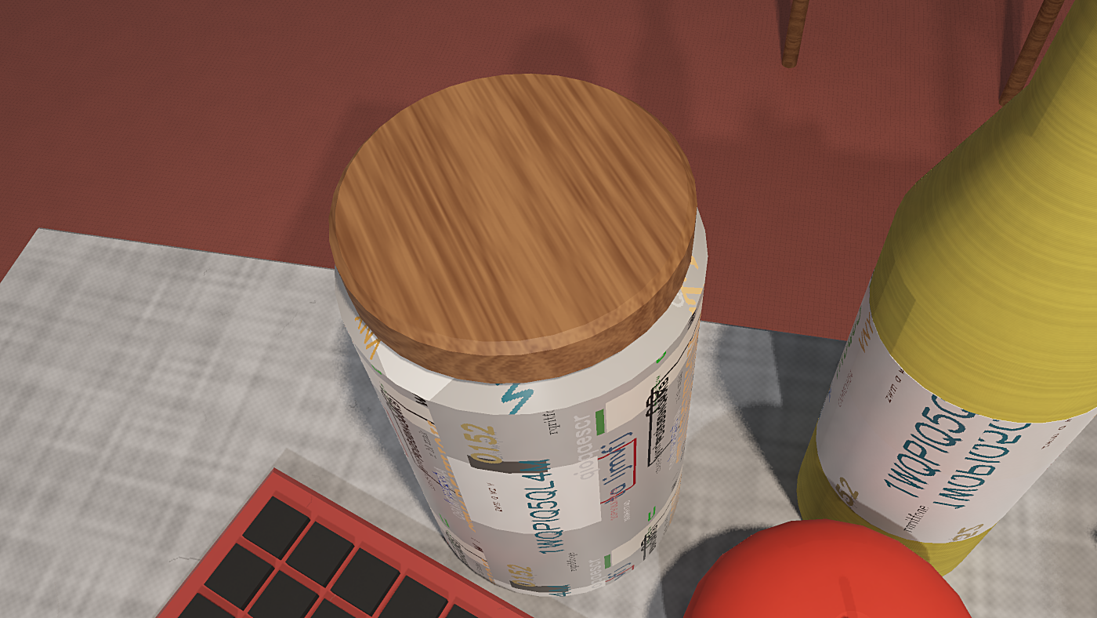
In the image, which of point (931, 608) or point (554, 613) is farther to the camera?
point (554, 613)

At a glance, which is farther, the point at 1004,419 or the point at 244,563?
the point at 244,563

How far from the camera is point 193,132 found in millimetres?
1672

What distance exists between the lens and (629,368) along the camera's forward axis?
192 millimetres

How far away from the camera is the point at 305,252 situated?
4.876ft

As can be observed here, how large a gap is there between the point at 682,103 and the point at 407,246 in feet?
4.917

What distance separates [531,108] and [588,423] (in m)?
0.076

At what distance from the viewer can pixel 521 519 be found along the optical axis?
0.781 feet

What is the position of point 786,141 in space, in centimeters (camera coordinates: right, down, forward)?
(41.2, -29.0, 155.0)

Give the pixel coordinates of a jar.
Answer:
[529,319]

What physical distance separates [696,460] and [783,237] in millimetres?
1167

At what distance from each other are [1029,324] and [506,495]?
0.124m

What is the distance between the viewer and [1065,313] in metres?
0.172

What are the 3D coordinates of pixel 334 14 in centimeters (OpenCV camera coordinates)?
(-44.0, -60.6, 184.3)

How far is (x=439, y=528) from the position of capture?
1.034 feet

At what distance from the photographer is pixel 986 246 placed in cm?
17.5

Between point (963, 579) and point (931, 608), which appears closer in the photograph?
point (931, 608)

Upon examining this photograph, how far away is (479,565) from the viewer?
0.947 feet
